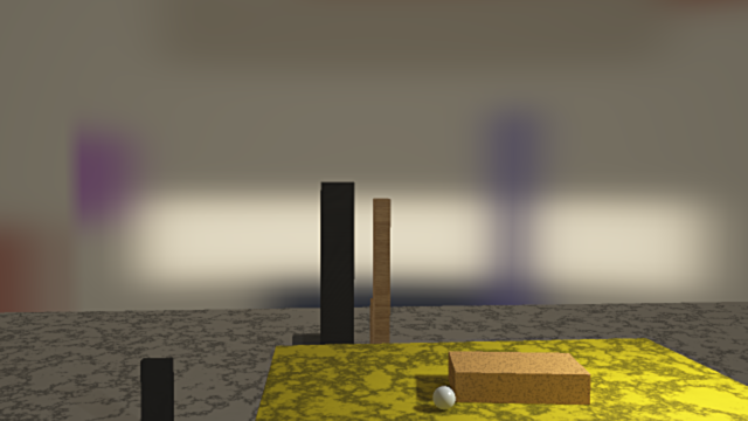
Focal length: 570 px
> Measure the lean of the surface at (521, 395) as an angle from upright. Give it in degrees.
0°
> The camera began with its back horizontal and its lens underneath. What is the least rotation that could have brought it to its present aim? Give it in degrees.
87°
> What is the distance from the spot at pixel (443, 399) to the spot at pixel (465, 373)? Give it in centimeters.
7.3 cm
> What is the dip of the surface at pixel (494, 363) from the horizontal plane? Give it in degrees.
0°
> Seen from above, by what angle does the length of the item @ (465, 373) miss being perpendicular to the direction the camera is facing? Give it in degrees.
2°
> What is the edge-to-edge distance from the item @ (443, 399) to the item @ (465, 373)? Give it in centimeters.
1.9 cm
